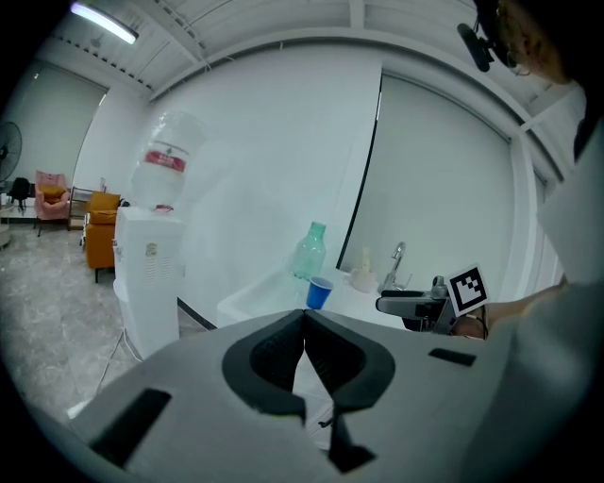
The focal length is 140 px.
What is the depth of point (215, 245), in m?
0.859
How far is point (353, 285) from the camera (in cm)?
60.5
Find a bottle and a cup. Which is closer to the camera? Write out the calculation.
Bottle: pixel (309, 256), depth ≈ 56.7 cm
Cup: pixel (319, 289), depth ≈ 36.1 cm
Depths: 36.1 < 56.7
Closer to the camera: cup
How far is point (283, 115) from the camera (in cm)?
74.4
